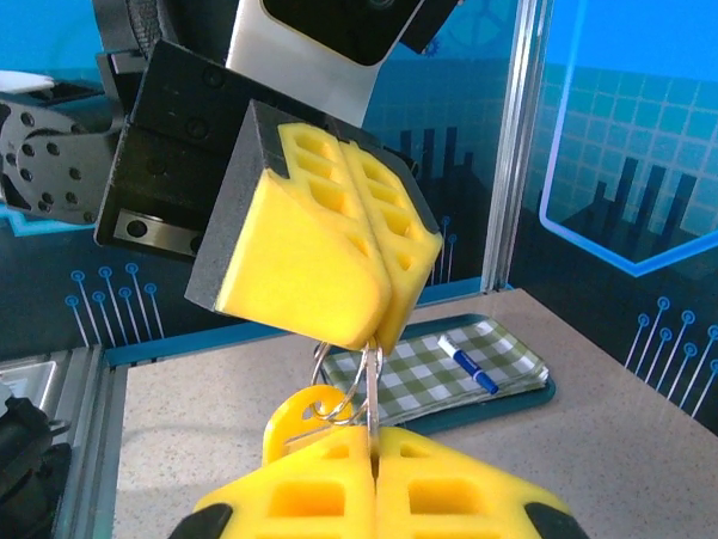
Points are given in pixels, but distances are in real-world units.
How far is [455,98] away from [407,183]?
0.71m

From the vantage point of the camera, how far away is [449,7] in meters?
0.15

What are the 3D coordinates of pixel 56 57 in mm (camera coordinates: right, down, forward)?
(-367, -257, 576)

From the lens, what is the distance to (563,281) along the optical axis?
31.51 inches

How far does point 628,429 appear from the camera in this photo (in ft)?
1.91

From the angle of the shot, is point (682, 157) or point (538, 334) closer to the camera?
point (682, 157)

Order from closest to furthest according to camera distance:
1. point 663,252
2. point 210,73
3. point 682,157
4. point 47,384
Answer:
point 210,73 < point 682,157 < point 663,252 < point 47,384

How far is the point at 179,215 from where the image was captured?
15.1 centimetres

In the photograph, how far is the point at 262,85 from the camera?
0.14 metres

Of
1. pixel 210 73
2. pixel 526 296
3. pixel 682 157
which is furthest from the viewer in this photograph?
pixel 526 296

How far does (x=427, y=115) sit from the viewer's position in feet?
2.55

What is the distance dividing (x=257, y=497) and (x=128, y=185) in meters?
0.11

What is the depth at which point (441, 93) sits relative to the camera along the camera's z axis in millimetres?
769

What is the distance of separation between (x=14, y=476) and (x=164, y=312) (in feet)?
1.21

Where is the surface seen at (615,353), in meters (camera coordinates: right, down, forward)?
(0.399, 0.130, 0.711)

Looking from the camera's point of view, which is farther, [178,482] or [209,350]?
[209,350]

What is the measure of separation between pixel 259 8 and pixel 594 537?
0.54 metres

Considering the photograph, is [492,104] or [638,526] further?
[492,104]

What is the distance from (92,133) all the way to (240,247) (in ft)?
0.52

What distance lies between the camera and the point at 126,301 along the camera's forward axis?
735mm

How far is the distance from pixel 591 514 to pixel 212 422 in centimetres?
45.6

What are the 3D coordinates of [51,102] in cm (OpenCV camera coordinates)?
(-15.2, -8.3, 23.4)

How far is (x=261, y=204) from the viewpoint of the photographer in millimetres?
97
